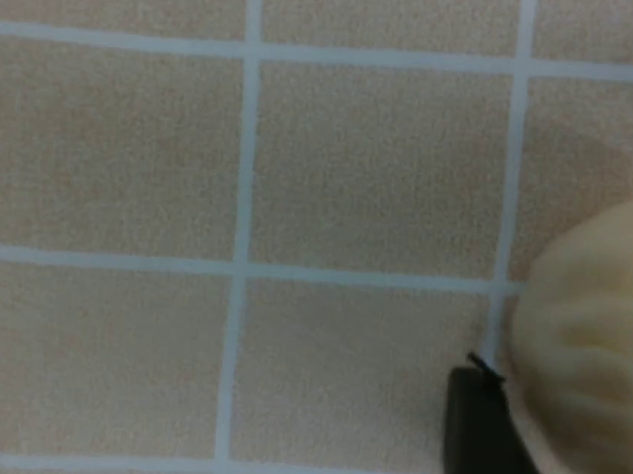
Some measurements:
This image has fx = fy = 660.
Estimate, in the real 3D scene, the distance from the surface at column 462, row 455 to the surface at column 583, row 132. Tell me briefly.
The distance is about 6.3 cm.
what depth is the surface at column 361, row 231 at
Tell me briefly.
The camera is 12.3 cm from the surface at column 361, row 231.
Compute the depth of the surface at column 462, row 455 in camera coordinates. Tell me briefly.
It's about 8.8 cm away.
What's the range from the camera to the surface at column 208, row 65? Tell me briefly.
The depth is 12.3 cm.
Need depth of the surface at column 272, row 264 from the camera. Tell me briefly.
The depth is 12.5 cm.
